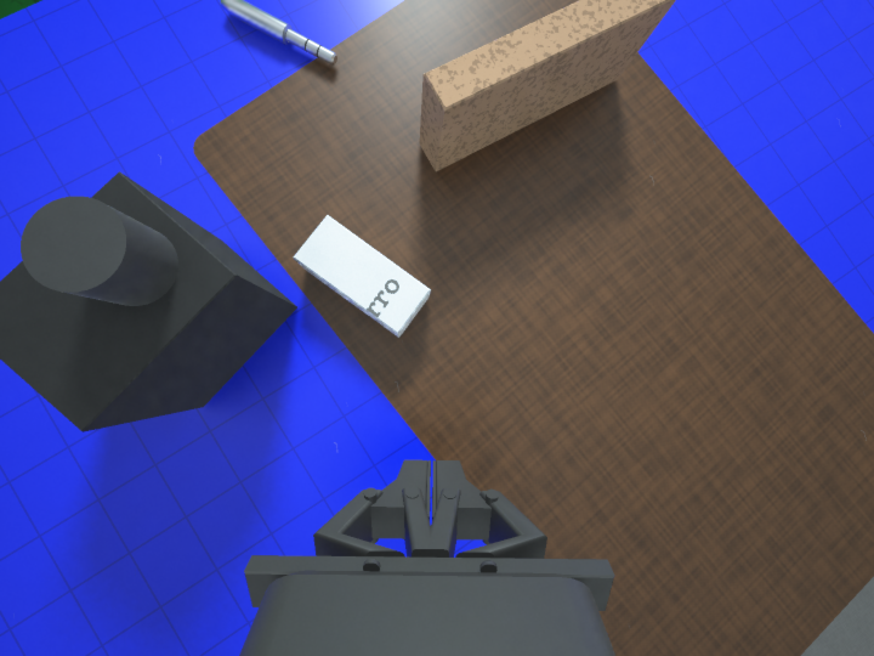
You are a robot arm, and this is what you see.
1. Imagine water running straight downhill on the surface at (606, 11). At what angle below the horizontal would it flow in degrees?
0 deg
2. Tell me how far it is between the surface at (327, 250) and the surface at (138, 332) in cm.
8cm
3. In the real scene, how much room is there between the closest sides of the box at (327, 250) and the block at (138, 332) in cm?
2cm
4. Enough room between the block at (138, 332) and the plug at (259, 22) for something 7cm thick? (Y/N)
Y
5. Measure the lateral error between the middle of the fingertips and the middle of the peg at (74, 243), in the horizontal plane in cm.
13cm
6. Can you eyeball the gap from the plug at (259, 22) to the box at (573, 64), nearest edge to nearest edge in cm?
7cm
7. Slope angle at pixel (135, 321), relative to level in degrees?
0 deg
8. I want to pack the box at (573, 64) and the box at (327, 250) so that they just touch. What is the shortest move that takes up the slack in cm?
6cm
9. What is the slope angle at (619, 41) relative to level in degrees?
90 deg
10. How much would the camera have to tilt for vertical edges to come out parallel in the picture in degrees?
83 deg
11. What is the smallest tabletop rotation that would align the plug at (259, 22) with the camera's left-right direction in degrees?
27 deg
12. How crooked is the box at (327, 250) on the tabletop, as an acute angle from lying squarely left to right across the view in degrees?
36 deg
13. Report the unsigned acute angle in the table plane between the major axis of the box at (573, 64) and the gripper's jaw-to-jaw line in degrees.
30 deg
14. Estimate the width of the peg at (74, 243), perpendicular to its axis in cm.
3cm
